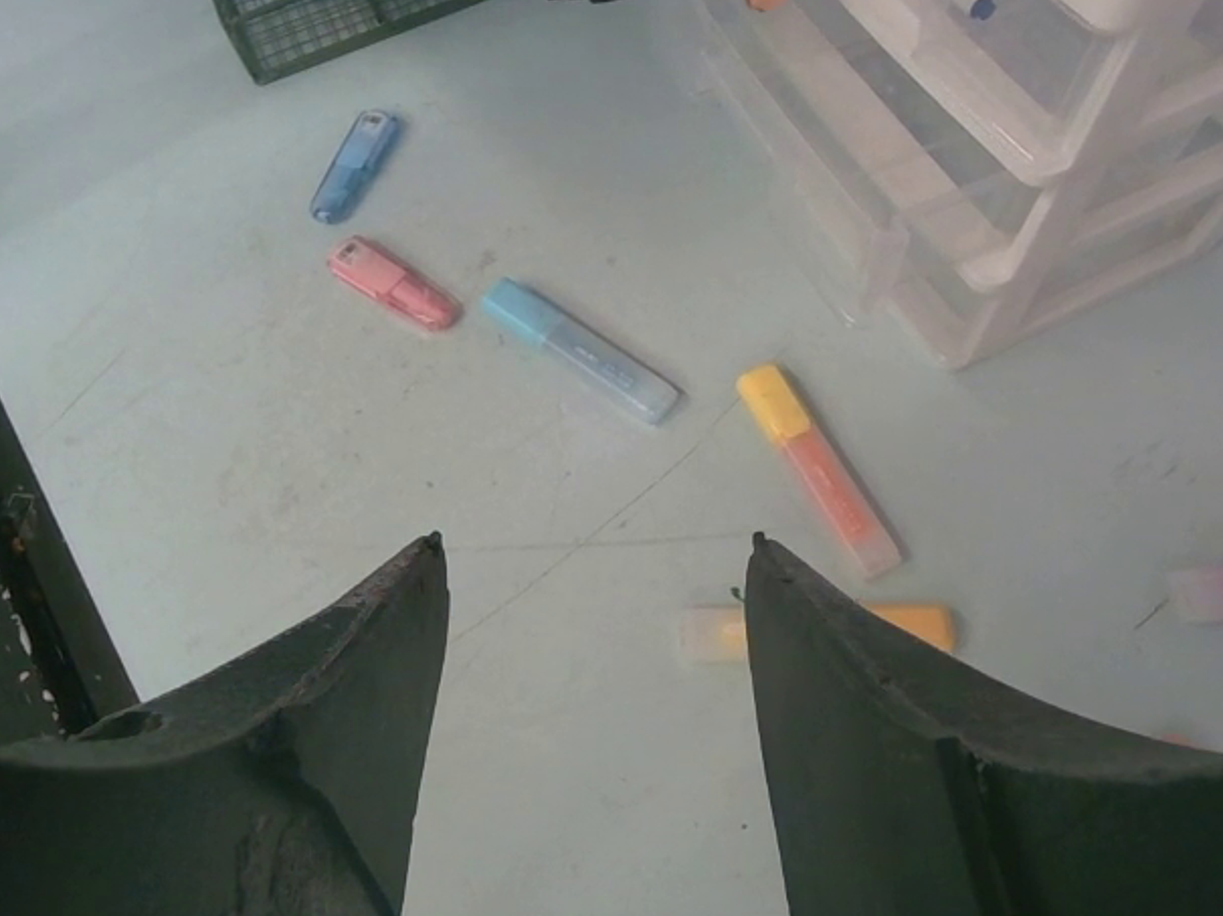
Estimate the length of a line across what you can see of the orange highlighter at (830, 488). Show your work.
Physical size ≈ 11.4 cm
Edge pixels: (752, 371), (884, 569)
Size in pixels = sqrt((884 - 752)^2 + (569 - 371)^2) = 238 px
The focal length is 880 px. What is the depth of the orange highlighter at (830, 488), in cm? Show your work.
Distance from the camera = focal length * physical size / size in pixels = 880 * 11.4 / 238 = 42.2 cm
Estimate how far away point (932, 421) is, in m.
0.428
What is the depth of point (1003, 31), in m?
0.338
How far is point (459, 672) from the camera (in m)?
0.395
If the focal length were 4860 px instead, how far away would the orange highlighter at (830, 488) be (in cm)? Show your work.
Distance from the camera = focal length * physical size / size in pixels = 4860 * 11.4 / 238 = 232.8 cm
